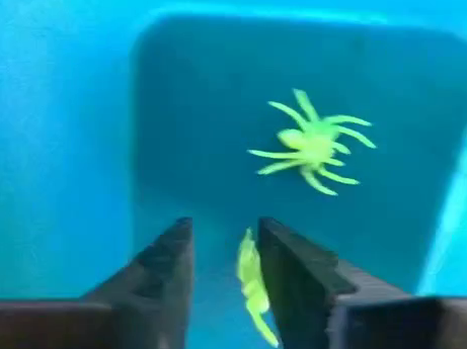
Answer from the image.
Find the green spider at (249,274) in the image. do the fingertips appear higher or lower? higher
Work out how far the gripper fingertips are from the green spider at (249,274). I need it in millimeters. 25
